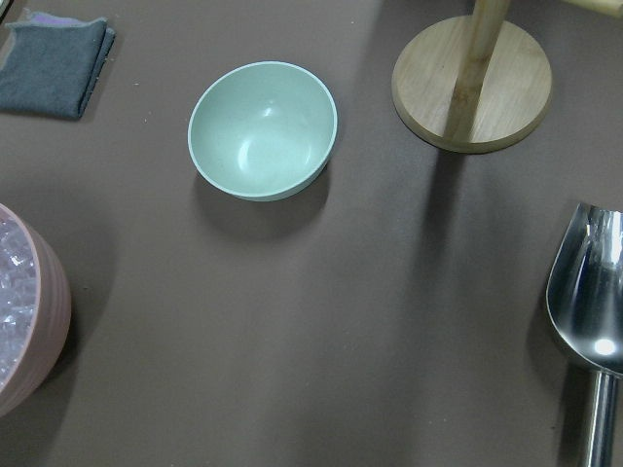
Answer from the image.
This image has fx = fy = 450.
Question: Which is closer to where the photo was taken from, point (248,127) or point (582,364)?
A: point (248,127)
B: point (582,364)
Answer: B

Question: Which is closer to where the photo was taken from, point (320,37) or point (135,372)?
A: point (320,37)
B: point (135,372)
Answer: B

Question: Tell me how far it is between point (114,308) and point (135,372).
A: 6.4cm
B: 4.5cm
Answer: A

